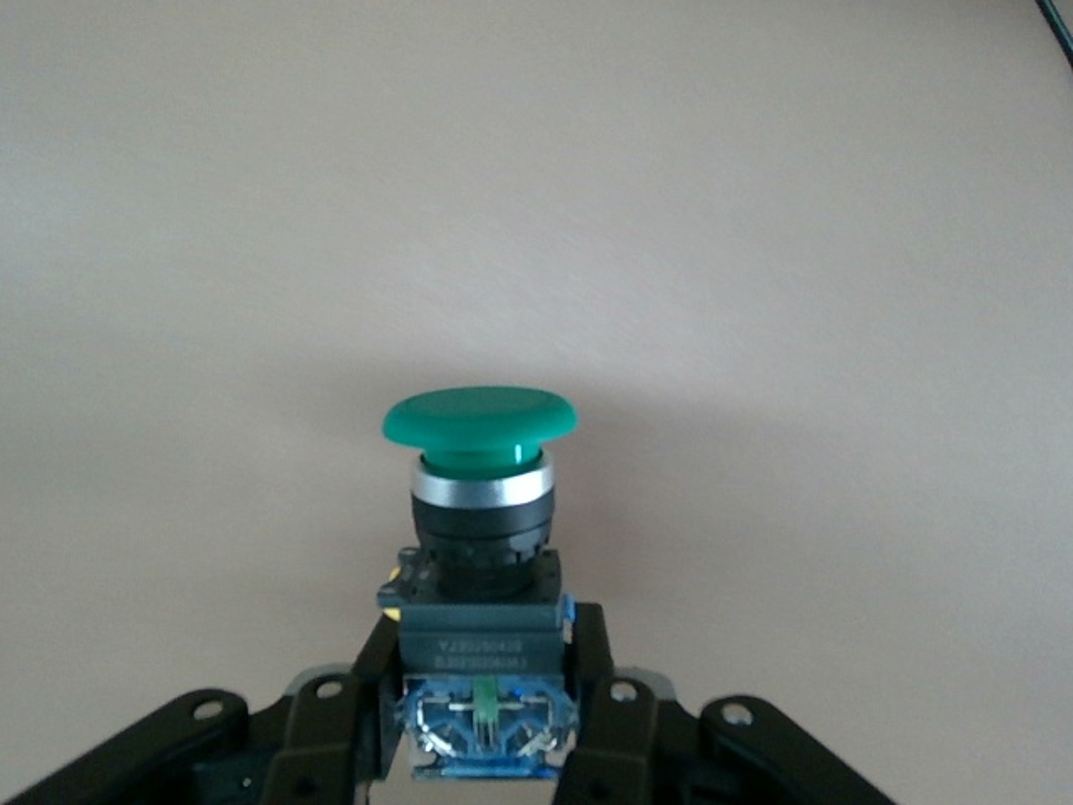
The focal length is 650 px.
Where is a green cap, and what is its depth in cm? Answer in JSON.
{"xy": [475, 431], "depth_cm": 12.6}
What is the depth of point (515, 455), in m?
0.130
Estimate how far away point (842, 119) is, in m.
0.288
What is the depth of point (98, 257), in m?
0.300
